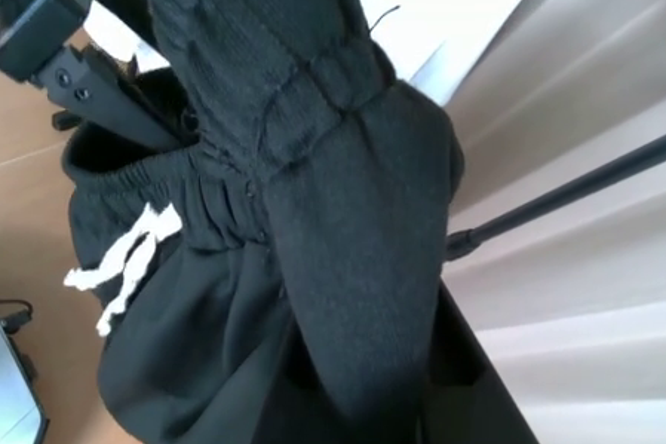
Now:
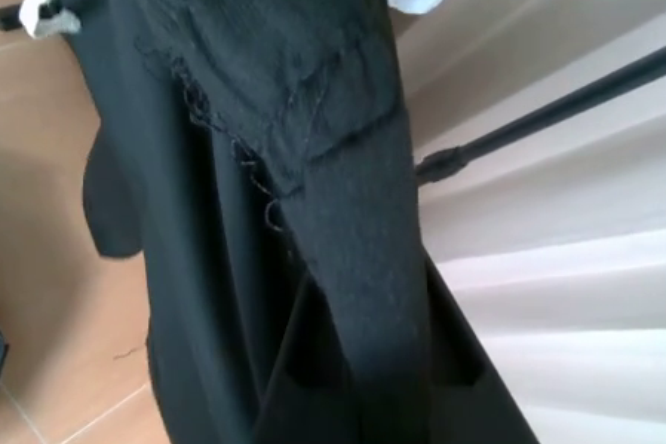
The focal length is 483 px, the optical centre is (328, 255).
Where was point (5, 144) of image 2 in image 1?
[55, 230]
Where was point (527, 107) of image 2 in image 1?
[535, 190]
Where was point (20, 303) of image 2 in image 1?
[59, 379]
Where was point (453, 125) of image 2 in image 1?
[466, 206]
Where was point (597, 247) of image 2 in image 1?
[614, 318]
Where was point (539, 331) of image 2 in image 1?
[566, 403]
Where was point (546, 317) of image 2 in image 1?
[572, 388]
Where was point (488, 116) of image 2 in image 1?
[500, 198]
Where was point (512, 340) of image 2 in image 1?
[540, 413]
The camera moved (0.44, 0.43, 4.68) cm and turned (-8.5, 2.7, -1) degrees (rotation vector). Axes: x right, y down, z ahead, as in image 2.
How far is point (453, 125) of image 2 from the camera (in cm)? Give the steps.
Same point in image 1: (466, 206)
Lens distortion: small
With the camera's turn undone = (466, 206) rotated by (8.5, -2.7, 1) degrees = (446, 135)
Parallax in y = 135 - 125 = 10 px
Pixels from centre = 135 - 255 = -120 px
Depth = (focal length × move down - pixels from centre × move ahead) / parallax = (483 × 0.43 - (-120) × 4.68) / 10 = (207.69 - (-561.6)) / 10 = 769.29 / 10 = 76.9 cm
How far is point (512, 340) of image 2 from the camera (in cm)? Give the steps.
Same point in image 1: (540, 413)
Lens distortion: small
With the camera's turn undone = (540, 413) rotated by (8.5, -2.7, 1) degrees = (504, 338)
Parallax in x = 504 - 512 = -8 px, too small to triangulate
Estimated depth ≈ 90.9 cm
